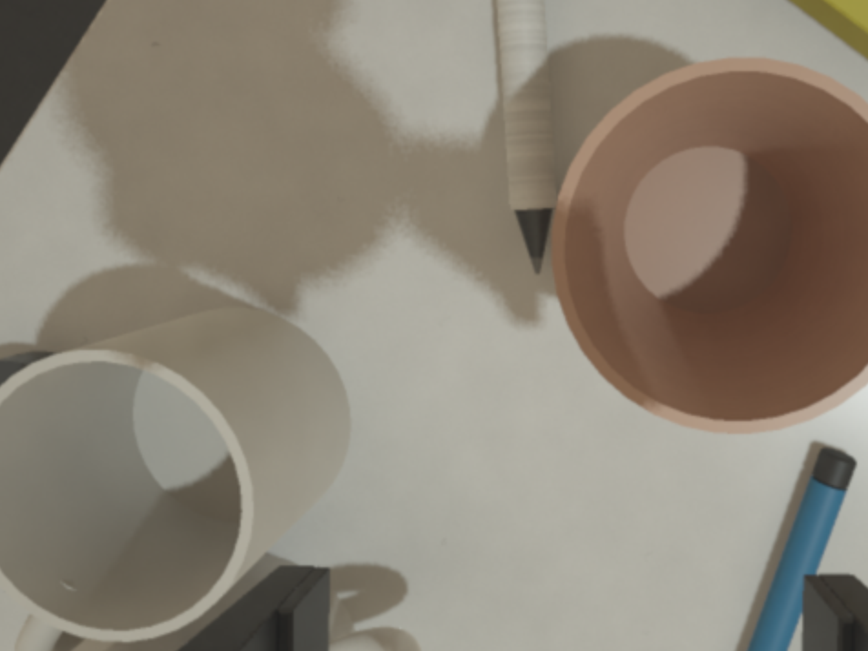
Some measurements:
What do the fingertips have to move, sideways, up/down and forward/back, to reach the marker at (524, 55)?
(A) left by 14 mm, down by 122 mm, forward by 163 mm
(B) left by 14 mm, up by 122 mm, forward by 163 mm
B
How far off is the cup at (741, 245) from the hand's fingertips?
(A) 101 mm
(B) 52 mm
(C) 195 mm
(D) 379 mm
C
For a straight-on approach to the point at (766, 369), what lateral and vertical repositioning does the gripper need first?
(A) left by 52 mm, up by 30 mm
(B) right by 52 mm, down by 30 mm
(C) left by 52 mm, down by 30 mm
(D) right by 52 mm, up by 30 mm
D
